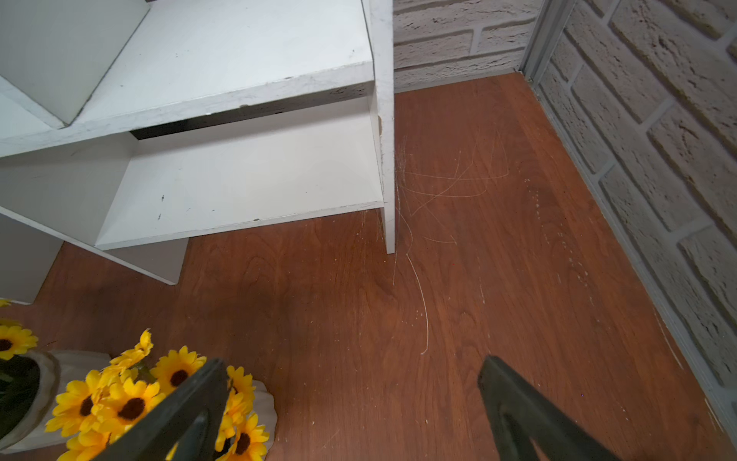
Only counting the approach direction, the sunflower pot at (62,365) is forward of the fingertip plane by 5.0 inches.
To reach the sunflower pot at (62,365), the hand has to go left.
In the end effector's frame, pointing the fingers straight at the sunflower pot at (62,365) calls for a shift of 13.1 inches left and 6.7 inches down.
